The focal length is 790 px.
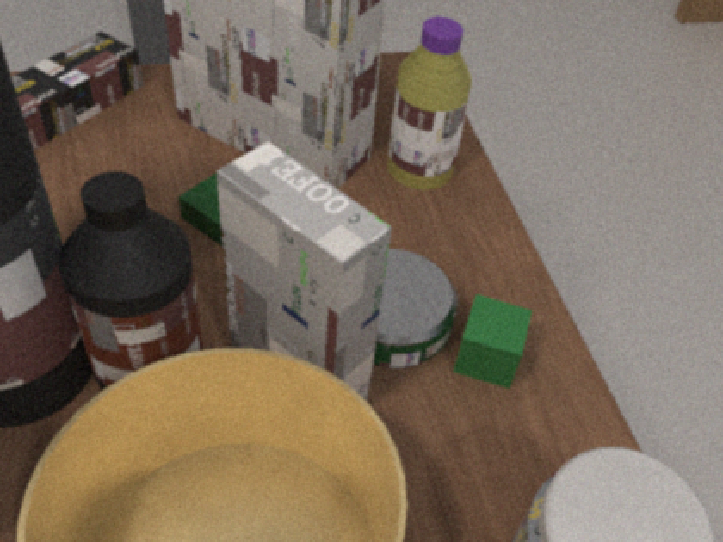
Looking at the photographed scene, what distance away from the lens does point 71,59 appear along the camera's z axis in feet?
2.218

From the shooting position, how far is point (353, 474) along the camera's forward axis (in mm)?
458

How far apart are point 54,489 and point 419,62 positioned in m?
0.375

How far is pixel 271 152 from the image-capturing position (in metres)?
0.425

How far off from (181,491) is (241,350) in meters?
0.103

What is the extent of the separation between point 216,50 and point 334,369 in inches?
11.60

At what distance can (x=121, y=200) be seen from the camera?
1.354 feet

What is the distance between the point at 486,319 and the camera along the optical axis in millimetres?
521

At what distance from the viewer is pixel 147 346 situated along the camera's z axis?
46.3cm

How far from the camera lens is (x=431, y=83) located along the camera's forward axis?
588 mm

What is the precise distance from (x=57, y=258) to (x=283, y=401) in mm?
143

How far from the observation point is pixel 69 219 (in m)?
0.610

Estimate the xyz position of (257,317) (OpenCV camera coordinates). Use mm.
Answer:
(-60, 27, 475)

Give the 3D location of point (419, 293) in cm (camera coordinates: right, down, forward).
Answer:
(4.0, 1.5, 53.9)
